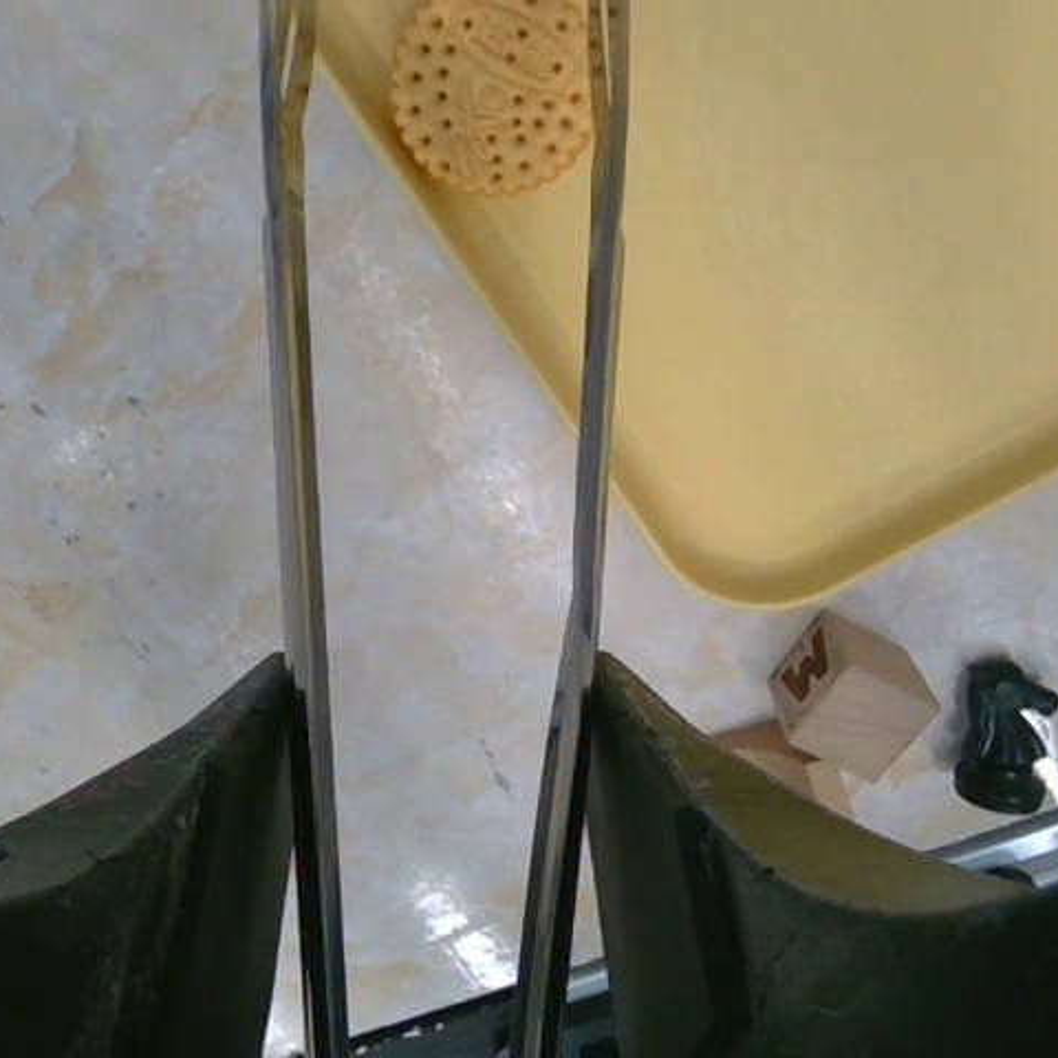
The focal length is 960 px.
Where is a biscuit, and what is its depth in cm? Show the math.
Pixel: (490, 71)
Endpoints: (393, 98), (585, 98)
Span in pixels = 585 - 393 = 192 px
True span ≈ 4.4 cm
Depth = focal length * true span / span in pixels = 960 * 4.4 / 192 = 22.0 cm
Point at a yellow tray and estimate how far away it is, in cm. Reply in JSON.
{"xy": [984, 236], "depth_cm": 22.8}
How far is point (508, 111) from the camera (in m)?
0.218
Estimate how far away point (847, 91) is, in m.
0.218
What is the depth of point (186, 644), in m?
0.302
